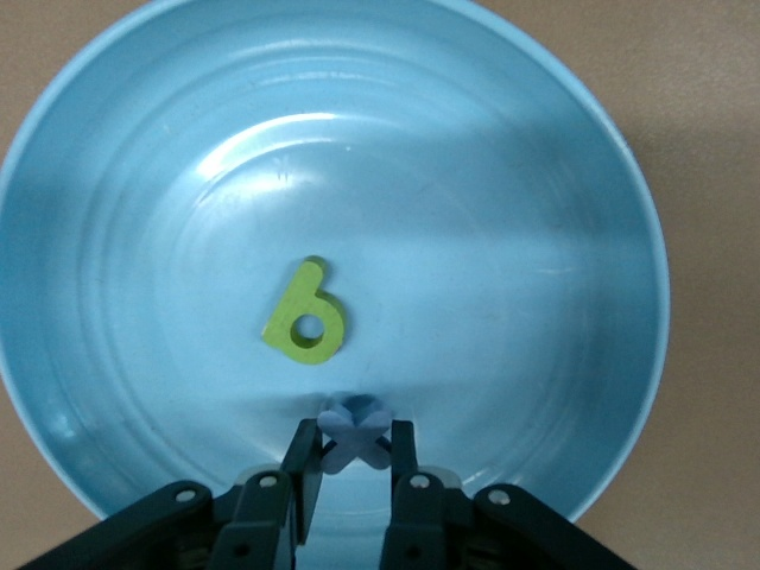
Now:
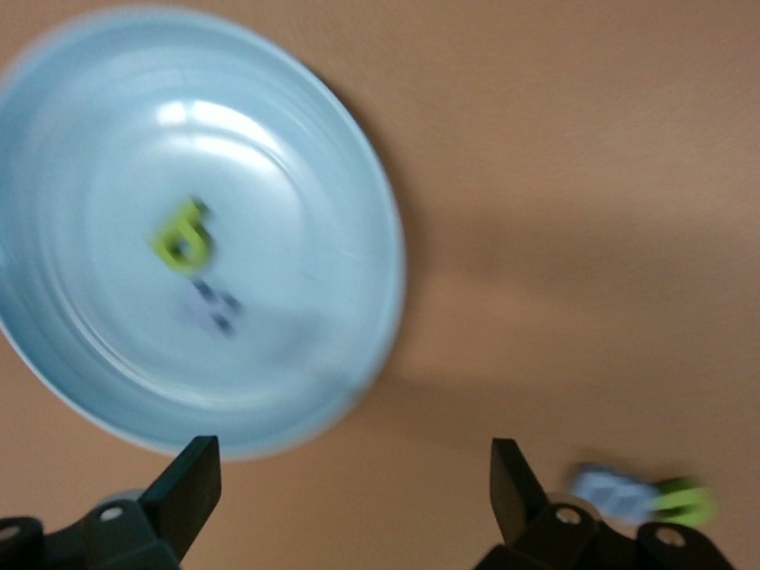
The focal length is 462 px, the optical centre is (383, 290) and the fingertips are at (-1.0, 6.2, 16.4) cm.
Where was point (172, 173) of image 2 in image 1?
[270, 230]
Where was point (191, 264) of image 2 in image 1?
[326, 346]
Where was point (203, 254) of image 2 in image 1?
[340, 328]
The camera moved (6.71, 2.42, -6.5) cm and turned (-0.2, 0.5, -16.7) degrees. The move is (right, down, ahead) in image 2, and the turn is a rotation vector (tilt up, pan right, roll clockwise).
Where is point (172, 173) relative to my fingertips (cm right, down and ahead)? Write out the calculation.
Match in image 1: (270, 230)
Lens distortion: small
With the camera's turn undone = (270, 230) rotated by (0.2, -0.5, 16.7) degrees = (288, 198)
Shift in x = 288 - 172 = 116 px
Pixels from centre = 288 - 383 = -95 px
Depth = (focal length × move right - pixels from centre × move ahead) / shift = (462 × 6.71 - (-95) × (-6.5)) / 116 = (3100.02 - 617.5) / 116 = 2482.52 / 116 = 21.4 cm
Right of the camera = (x - centre x) × depth / focal length = (172 - 383) × 21.4 / 462 = -9.8 cm
Down from the camera = (y - centre y) × depth / focal length = (173 - 290) × 21.4 / 462 = -5.4 cm
Offset = (right, down, depth) - fingertips = (-9.8, -5.4, 21.4) - (-1.0, 6.2, 16.4) = (-8.8, -11.6, 5.0) cm
Between the fingers? no
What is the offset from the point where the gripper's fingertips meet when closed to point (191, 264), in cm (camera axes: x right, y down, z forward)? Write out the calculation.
Match in image 1: (326, 346)
Lens distortion: small
With the camera's turn undone = (326, 346) rotated by (0.2, -0.5, 16.7) degrees = (309, 325)
Shift in x = 309 - 191 = 118 px
Pixels from centre = 309 - 383 = -74 px
Depth = (focal length × move right - pixels from centre × move ahead) / shift = (462 × 6.71 - (-74) × (-6.5)) / 118 = (3100.02 - 481) / 118 = 2619.02 / 118 = 22.2 cm
Right of the camera = (x - centre x) × depth / focal length = (191 - 383) × 22.2 / 462 = -9.2 cm
Down from the camera = (y - centre y) × depth / focal length = (264 - 290) × 22.2 / 462 = -1.2 cm
Offset = (right, down, depth) - fingertips = (-9.2, -1.2, 22.2) - (-1.0, 6.2, 16.4) = (-8.2, -7.4, 5.8) cm
Between the fingers? no
